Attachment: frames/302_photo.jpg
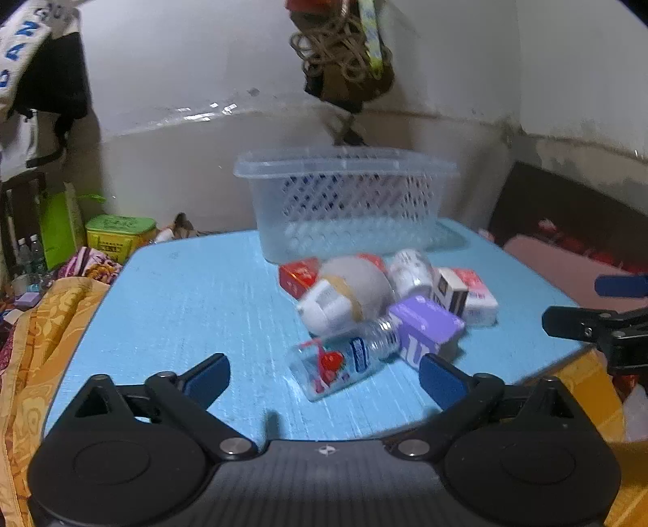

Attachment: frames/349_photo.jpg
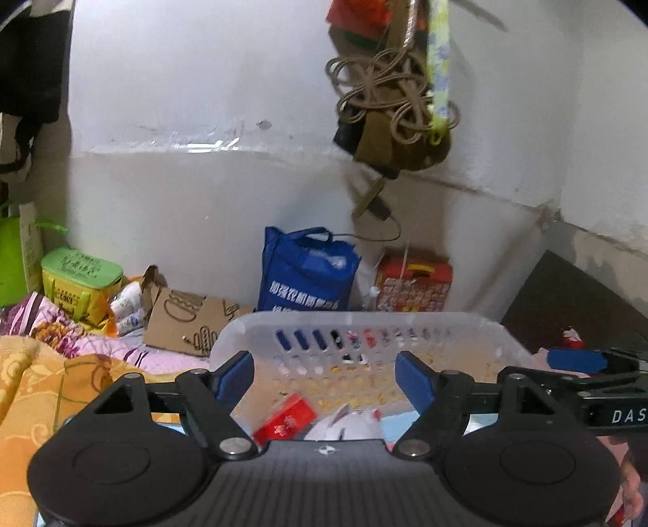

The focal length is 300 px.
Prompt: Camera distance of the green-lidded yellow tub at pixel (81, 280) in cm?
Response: 65.7

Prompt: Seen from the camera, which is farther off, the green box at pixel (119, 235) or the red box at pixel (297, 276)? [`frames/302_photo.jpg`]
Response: green box

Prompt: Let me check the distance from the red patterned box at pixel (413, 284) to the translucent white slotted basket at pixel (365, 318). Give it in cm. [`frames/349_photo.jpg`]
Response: 74.3

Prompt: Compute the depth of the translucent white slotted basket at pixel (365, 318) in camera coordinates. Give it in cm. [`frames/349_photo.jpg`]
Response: 27.7

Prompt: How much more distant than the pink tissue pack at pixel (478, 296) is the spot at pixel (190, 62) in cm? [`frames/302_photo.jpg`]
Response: 51.2

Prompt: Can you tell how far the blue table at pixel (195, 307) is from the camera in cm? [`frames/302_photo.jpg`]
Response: 29.9

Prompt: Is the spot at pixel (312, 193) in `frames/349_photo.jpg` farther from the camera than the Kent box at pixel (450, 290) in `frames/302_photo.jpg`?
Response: Yes.

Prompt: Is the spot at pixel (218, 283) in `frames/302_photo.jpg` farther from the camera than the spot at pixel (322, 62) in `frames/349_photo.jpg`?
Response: No.

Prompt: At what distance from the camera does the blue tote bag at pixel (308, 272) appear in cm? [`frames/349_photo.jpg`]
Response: 77.9

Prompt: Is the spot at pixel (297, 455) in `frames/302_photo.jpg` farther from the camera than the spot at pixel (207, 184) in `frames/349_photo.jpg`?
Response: No.

